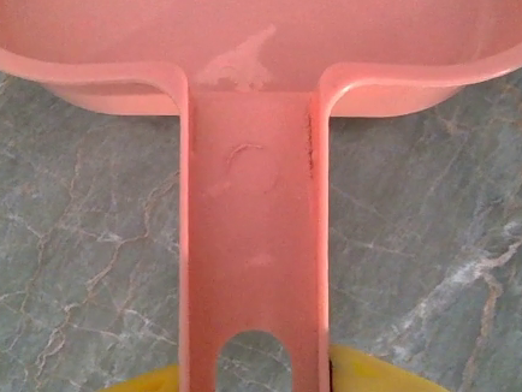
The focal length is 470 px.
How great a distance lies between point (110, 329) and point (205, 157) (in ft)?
0.26

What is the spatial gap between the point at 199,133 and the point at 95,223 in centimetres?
6.7

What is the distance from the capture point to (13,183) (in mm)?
137

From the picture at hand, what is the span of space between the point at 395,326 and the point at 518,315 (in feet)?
0.12

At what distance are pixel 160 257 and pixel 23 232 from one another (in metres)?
0.04

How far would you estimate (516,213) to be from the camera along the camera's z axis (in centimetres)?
13.8

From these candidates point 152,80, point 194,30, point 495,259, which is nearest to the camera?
point 152,80

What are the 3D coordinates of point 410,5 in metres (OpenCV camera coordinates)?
(0.038, -0.048, 0.121)

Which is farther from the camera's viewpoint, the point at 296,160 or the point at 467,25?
the point at 467,25

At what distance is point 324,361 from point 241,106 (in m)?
0.05

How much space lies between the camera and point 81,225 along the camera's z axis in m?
0.14

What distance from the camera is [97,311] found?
13.9 centimetres

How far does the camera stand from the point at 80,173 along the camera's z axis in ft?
0.45

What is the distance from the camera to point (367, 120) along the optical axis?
0.14 meters

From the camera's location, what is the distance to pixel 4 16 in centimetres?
11.3

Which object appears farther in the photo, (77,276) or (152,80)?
(77,276)

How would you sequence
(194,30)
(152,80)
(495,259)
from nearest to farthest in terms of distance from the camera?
(152,80) → (194,30) → (495,259)

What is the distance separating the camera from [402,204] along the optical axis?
0.451ft

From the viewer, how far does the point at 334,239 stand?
0.14 m

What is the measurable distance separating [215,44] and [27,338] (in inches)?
4.05

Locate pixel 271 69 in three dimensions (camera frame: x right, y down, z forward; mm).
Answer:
(3, -32, 119)

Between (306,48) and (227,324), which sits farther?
(306,48)

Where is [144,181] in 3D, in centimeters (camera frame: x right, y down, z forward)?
(-3.4, -0.4, 13.7)
